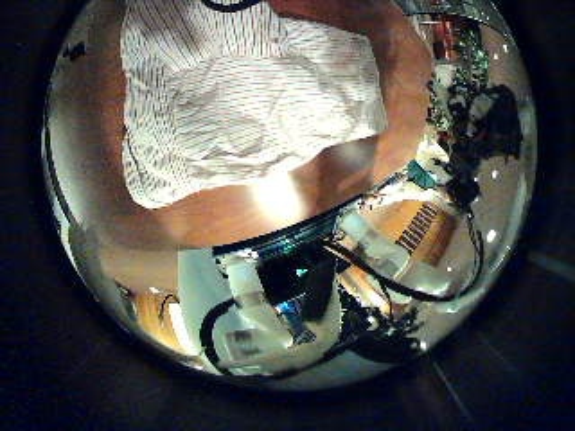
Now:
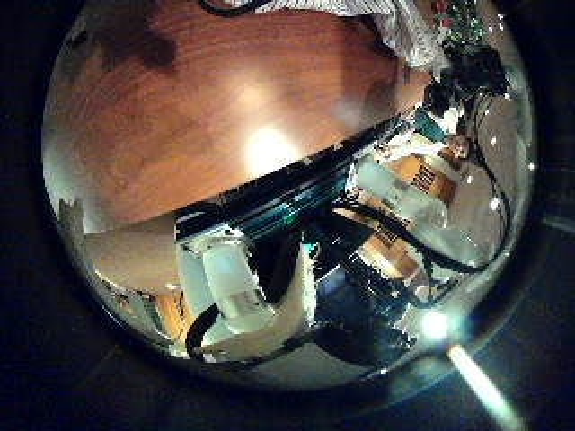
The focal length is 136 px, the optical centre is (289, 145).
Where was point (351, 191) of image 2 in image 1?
[337, 233]
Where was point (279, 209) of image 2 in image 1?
[284, 242]
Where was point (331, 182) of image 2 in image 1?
[322, 227]
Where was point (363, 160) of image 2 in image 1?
[348, 213]
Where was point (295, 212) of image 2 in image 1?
[294, 245]
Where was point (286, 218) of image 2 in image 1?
[286, 249]
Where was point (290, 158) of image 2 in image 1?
[296, 221]
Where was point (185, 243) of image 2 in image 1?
[219, 258]
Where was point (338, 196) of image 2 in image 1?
[327, 237]
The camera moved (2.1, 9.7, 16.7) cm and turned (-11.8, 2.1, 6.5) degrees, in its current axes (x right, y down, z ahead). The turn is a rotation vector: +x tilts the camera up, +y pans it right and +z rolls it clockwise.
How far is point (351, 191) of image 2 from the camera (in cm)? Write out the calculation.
In image 1: (337, 233)
Lens distortion: too large to triangulate
Depth ≈ 44.9 cm
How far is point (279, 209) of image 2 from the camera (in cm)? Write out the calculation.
In image 1: (284, 242)
Lens distortion: too large to triangulate
Depth ≈ 29.0 cm
